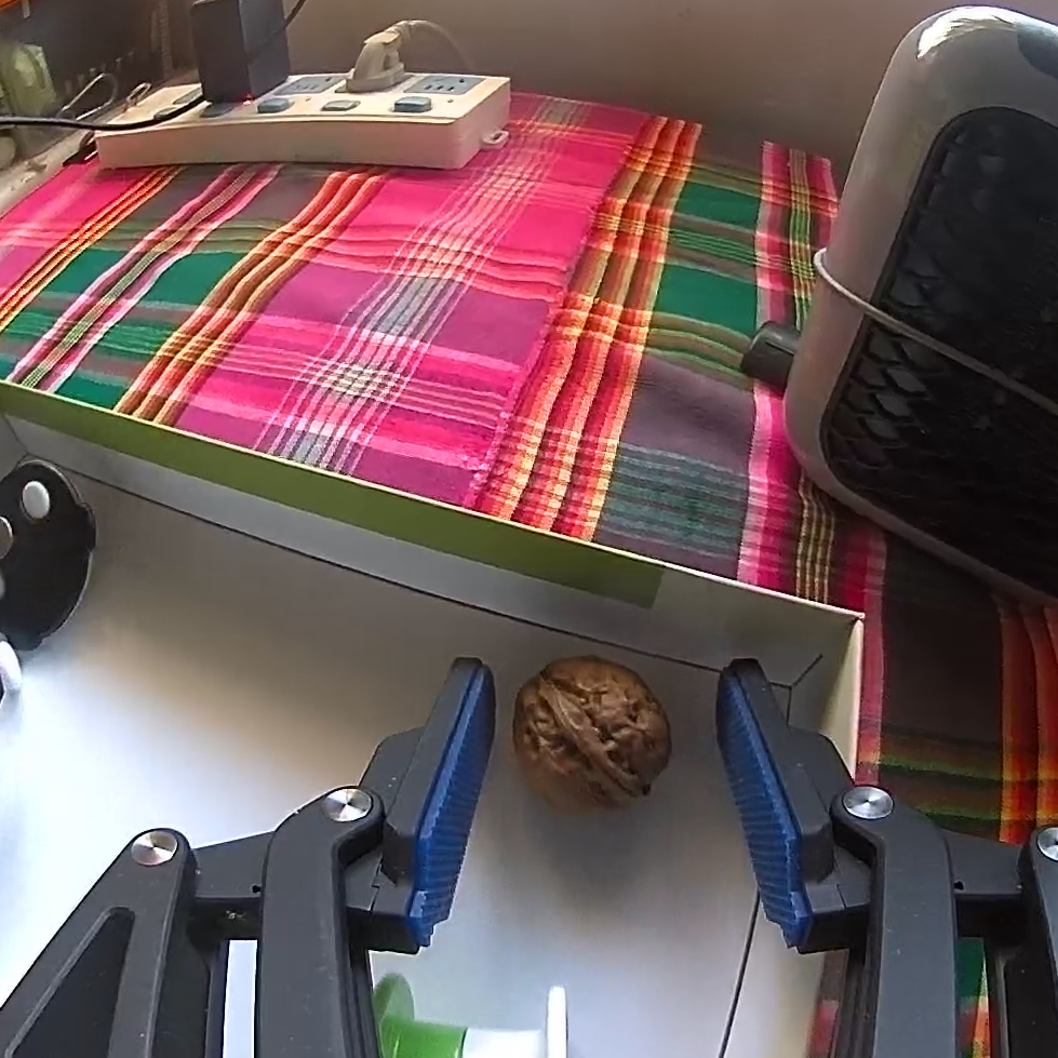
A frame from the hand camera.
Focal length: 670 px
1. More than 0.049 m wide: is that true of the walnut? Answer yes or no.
no
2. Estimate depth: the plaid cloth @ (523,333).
0.20 m
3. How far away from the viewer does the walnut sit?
0.11 m
